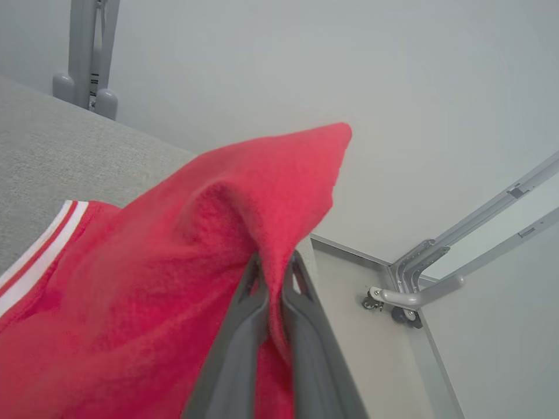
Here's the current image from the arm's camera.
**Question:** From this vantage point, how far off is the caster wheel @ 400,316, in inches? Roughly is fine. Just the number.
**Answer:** 34

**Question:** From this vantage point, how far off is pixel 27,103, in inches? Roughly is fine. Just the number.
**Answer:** 12

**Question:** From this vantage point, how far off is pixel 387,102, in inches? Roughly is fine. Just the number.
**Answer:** 24

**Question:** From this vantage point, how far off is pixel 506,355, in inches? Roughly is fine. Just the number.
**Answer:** 22

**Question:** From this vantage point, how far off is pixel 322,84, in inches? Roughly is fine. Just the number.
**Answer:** 23

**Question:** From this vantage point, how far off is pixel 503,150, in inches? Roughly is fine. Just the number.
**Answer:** 27

